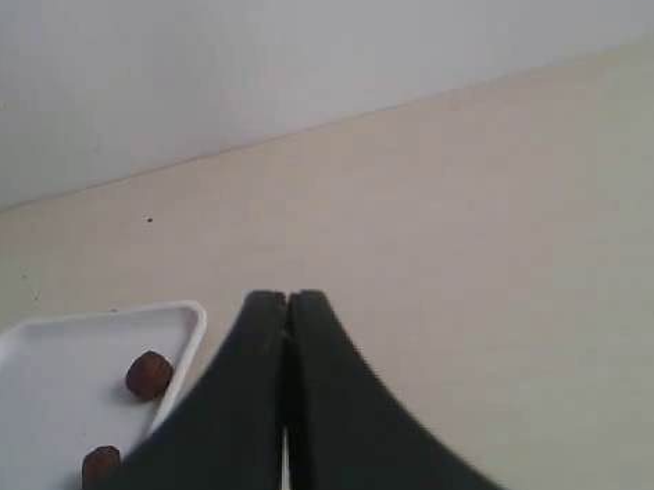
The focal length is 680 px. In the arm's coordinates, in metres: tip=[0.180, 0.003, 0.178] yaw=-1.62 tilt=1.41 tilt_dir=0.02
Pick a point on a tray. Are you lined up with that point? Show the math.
Tray: pixel (9, 400)
Where the gripper would land if it went straight down: below the picture
Offset right in the picture ≈ -0.276 m
Offset up in the picture ≈ 0.234 m
Picture right, in the arm's axes = (cos(yaw), sin(yaw)) = (cos(-1.62), sin(-1.62)) = (-0.049, -0.999)
Picture up, in the arm's axes = (-sin(yaw), cos(yaw)) = (0.999, -0.049)
Move = offset right × picture right + offset up × picture up = -0.276 × (-0.049, -0.999) + 0.234 × (0.999, -0.049) = (0.247, 0.264) m
Goal = tip + move = (0.180, 0.003) + (0.247, 0.264) = (0.427, 0.267) m
Distance to move = √(0.247² + 0.264²) = 0.362 m
Lined up (within 0.02 m)? 0.362 ≥ 0.02, so no
